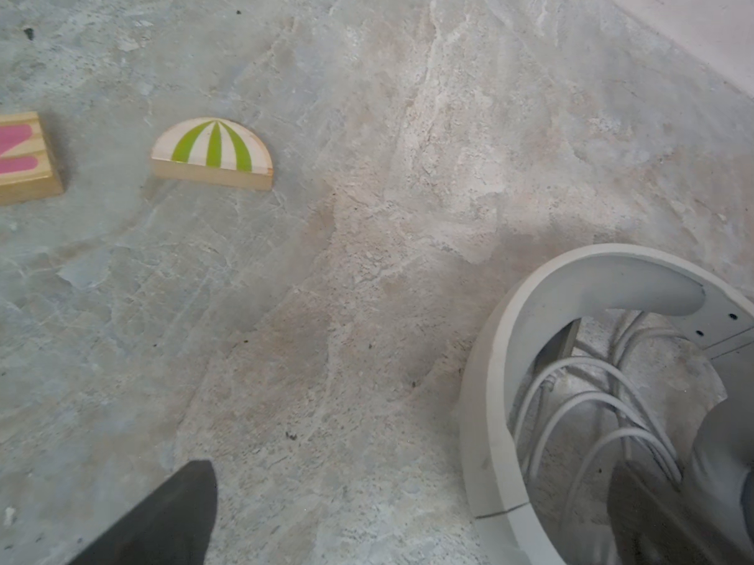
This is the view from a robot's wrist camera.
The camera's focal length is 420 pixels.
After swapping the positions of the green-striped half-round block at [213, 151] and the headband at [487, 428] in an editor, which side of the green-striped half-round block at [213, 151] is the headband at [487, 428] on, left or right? left
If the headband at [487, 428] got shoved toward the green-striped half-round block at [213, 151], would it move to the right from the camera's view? no
